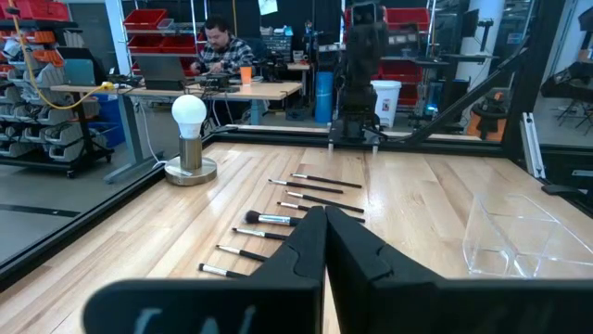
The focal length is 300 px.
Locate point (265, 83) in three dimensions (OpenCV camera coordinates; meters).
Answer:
(-0.267, -0.681, 2.392)

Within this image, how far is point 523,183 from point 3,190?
3.38 metres

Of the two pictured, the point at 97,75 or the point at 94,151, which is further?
the point at 94,151

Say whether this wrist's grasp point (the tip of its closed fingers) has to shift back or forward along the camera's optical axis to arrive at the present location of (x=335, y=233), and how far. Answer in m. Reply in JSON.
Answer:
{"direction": "back", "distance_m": 0.026}

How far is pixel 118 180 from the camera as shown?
2599mm

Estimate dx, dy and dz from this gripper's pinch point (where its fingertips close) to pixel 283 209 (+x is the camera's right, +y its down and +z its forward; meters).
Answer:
(-0.034, 0.043, 0.363)

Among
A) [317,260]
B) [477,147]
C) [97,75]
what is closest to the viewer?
[317,260]

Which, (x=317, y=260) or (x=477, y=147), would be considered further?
(x=477, y=147)

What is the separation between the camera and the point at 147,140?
2.96 m

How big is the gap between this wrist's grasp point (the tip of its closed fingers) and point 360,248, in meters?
0.04

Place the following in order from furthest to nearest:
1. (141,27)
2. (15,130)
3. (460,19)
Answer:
(141,27) → (460,19) → (15,130)

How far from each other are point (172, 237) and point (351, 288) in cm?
38.3

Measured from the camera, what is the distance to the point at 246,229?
1.382 ft

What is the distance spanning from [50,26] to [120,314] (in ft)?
10.29

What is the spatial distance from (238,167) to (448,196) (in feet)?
1.32

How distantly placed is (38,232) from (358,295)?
2.49m

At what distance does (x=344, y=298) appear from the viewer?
0.08 m

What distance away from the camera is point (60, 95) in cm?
238.7

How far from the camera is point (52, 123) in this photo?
2477 millimetres

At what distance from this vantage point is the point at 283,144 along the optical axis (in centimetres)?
77.3

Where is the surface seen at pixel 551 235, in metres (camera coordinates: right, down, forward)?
(0.349, 0.091, 0.410)

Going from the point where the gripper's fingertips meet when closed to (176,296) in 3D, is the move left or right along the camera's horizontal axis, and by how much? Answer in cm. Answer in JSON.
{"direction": "left", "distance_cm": 2.4}

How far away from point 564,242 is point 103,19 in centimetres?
537.0

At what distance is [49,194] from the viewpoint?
2355mm

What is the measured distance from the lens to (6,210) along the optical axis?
2126 mm

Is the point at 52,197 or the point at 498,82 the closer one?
the point at 498,82

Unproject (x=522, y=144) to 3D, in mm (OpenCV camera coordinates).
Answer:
(492, -56, 656)
